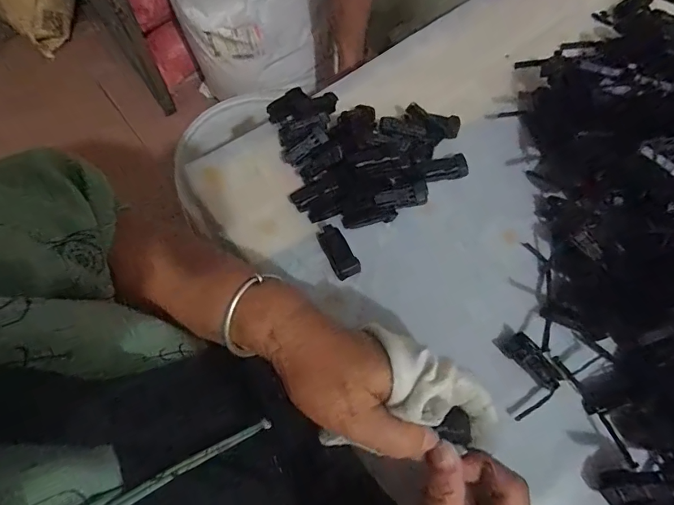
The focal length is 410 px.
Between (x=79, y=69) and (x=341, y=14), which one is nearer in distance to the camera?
(x=341, y=14)

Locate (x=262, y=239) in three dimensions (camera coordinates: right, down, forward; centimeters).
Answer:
(-6.9, -1.2, 37.8)

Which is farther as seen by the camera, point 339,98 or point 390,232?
point 339,98

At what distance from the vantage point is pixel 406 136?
397 mm

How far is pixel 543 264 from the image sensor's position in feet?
1.194

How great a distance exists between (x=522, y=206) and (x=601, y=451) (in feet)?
0.696

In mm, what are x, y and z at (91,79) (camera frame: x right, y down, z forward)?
(-733, -517, 1228)

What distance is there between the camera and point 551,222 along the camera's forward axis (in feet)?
1.238

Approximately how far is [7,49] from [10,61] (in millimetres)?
31

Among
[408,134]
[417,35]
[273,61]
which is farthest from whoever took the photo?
[273,61]

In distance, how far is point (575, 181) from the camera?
0.370 metres

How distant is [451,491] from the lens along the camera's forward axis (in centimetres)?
22.5

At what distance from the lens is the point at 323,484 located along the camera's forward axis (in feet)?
1.364

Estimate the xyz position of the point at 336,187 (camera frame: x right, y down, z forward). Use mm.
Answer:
(-1, -60, 379)

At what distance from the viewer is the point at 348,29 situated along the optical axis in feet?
3.292

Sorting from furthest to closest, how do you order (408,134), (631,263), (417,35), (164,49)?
(164,49) → (417,35) → (408,134) → (631,263)

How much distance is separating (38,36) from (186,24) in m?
0.577

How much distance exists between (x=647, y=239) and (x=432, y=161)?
0.616 feet

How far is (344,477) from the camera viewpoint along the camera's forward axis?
1.368 feet

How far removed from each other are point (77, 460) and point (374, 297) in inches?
8.99

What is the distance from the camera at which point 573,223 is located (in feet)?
1.188

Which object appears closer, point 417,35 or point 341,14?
point 417,35

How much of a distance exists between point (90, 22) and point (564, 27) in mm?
1178
